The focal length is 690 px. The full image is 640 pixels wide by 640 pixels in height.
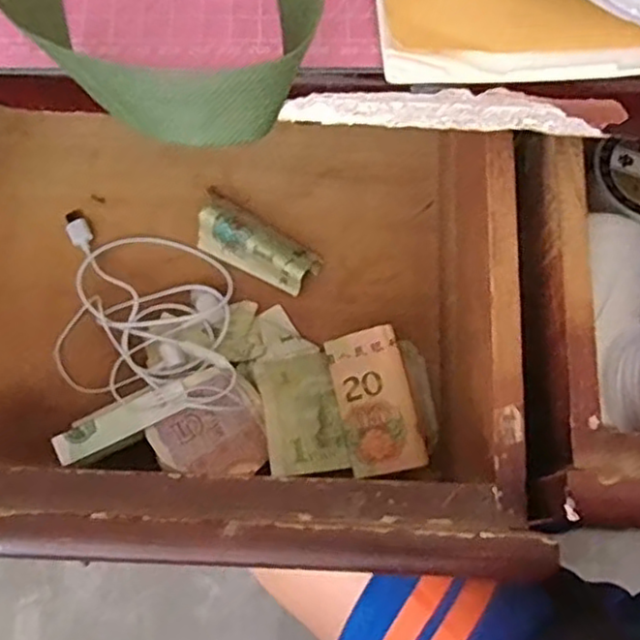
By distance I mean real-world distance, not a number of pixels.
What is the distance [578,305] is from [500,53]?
3.74 inches

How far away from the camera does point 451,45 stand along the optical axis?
23.1 centimetres

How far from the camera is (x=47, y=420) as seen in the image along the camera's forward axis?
35.3 cm

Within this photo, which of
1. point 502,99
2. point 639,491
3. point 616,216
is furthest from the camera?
point 616,216

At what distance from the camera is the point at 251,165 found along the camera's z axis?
396 millimetres

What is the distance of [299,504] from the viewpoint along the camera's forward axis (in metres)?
0.244

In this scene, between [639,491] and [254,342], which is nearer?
[639,491]

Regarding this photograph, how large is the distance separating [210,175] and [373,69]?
0.182 metres

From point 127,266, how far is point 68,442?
106 mm

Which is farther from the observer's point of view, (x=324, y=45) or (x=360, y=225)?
(x=360, y=225)

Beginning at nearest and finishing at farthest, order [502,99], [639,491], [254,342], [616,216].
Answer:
[639,491] < [502,99] < [616,216] < [254,342]

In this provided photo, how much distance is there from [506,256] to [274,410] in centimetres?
13.5

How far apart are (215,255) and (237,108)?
191mm

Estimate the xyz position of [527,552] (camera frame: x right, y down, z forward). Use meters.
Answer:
(0.069, 0.078, 0.230)

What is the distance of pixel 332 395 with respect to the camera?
34.9cm

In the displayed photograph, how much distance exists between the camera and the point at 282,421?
33.7 centimetres

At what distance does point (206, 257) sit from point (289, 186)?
0.063 meters

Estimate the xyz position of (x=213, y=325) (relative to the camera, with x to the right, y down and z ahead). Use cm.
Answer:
(-5.7, 0.3, 36.7)

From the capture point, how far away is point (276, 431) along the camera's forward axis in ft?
1.099

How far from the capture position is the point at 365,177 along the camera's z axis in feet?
1.305

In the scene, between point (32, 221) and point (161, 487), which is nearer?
point (161, 487)

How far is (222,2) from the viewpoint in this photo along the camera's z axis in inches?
9.40

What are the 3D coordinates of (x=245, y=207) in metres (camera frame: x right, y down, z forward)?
(-0.042, -0.063, 0.388)
